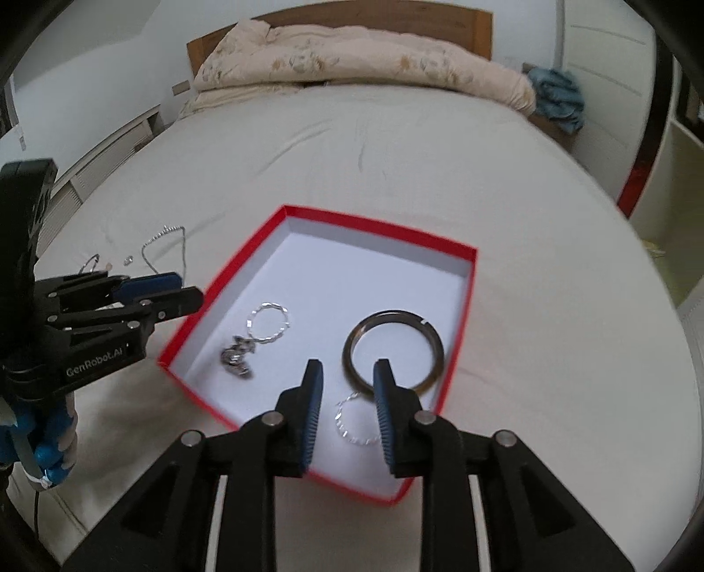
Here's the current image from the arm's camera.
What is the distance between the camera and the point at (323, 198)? 34.5 centimeters
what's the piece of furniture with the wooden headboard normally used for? sleeping on
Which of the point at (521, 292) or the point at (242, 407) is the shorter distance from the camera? the point at (242, 407)
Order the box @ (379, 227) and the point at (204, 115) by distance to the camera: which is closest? the box @ (379, 227)
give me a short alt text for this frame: Grippers over a red-rimmed tray of jewelry
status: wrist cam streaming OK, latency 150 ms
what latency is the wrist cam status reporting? The wrist cam latency is 150 ms.
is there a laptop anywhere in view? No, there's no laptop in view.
